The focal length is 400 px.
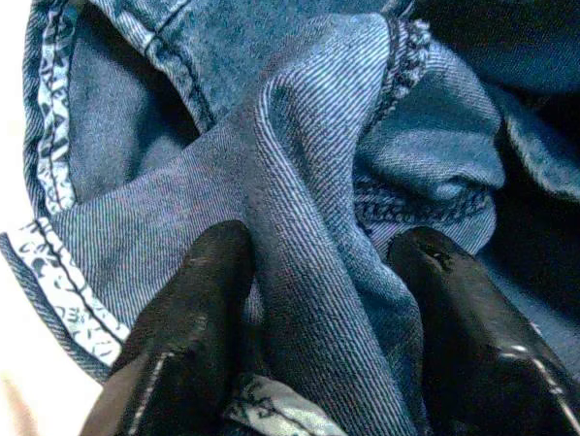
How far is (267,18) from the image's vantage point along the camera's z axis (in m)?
0.122

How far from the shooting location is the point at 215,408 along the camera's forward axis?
0.069m

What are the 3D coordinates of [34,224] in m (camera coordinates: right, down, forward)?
(-0.065, 0.002, 0.099)

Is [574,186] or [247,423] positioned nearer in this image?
[247,423]

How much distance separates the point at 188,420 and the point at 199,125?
83 millimetres

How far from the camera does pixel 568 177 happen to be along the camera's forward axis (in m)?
0.099

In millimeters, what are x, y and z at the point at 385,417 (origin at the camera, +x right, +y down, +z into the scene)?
(17, 34, 68)

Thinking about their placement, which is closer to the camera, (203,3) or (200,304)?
(200,304)

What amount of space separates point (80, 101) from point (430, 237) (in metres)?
0.113

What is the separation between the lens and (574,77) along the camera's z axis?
0.094 meters

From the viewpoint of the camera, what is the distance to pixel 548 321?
0.101m

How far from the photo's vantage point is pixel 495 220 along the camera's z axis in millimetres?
113

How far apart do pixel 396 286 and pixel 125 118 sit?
0.323 ft

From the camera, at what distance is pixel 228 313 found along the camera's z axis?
2.87 inches

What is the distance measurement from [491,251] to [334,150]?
0.065 m

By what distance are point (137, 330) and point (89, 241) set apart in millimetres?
47

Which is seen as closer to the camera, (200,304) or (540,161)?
(200,304)

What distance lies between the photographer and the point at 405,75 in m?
0.085

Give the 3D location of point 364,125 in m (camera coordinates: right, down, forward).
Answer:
(0.016, -0.020, 0.084)

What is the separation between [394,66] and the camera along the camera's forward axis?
0.084m
